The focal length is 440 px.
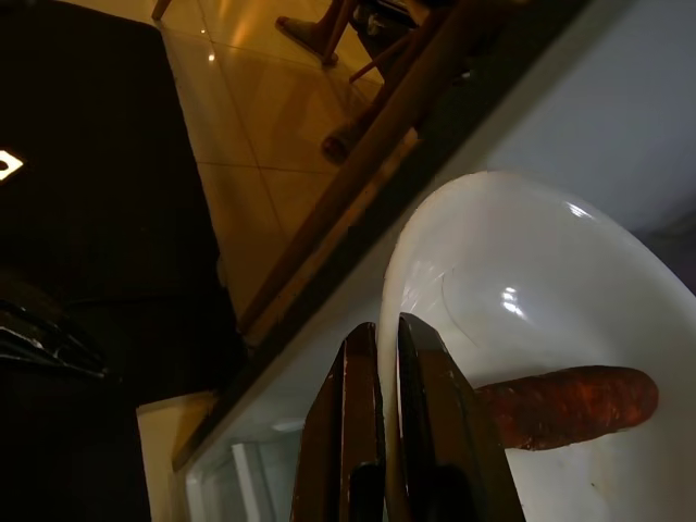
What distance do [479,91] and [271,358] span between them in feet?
0.891

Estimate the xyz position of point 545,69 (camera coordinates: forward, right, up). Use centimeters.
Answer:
(17.0, 7.7, 7.2)

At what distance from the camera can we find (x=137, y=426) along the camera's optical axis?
707mm

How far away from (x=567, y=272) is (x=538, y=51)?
0.086 m

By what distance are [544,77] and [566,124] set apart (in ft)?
0.113

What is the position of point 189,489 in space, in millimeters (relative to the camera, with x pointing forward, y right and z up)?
(626, -227, -339)

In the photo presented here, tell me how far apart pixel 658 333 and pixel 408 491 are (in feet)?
0.438

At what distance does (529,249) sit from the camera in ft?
0.520

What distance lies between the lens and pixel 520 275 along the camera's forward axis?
0.162 m

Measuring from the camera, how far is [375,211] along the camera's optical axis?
0.830 ft

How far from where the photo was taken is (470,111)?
0.196m

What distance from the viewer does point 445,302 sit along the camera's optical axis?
152 mm

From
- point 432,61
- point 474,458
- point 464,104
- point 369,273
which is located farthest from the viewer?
point 432,61

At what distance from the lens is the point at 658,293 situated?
0.156 m

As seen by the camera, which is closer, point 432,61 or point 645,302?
point 645,302

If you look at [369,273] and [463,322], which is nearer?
[463,322]

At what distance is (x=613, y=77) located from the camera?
182 millimetres

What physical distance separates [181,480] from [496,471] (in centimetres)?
71.9

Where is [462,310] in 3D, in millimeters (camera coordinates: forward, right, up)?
(156, 41, -20)

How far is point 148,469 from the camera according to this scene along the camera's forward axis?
2.244 ft

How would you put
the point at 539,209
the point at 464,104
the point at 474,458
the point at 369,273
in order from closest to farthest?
the point at 474,458, the point at 539,209, the point at 464,104, the point at 369,273

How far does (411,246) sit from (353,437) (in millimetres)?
51

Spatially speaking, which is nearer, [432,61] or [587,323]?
[587,323]
